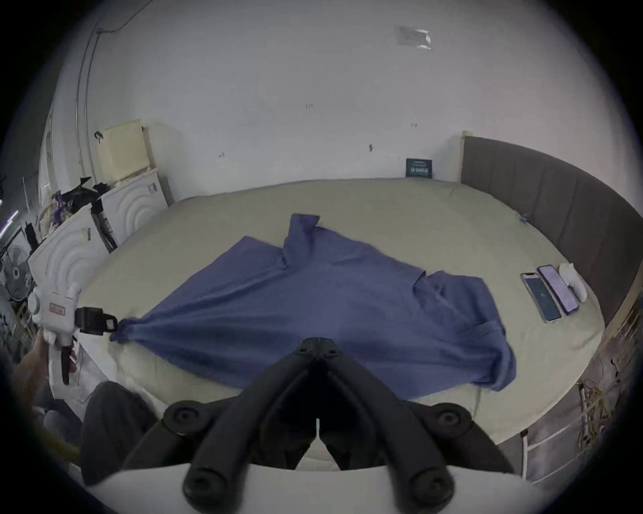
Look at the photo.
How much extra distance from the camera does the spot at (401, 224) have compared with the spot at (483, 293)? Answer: Approximately 10.6 inches.
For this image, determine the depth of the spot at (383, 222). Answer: Approximately 21.4 inches.
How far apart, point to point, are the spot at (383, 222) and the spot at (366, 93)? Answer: Approximately 34.1 inches.
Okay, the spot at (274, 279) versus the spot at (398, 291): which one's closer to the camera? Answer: The spot at (398, 291).
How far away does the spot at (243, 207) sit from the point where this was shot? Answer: Approximately 31.5 inches.
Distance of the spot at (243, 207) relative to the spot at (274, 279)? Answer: Approximately 23.0 inches.
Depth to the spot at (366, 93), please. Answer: Approximately 31.3 inches.
